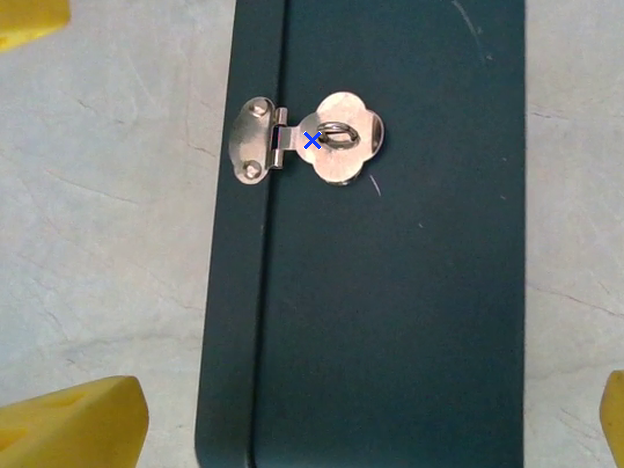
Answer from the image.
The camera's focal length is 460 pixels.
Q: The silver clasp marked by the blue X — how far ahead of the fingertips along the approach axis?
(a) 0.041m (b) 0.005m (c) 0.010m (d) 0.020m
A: (a) 0.041m
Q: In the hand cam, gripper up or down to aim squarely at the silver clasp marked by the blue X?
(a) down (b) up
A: (b) up
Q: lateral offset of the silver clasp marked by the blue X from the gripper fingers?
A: Left 0.015m.
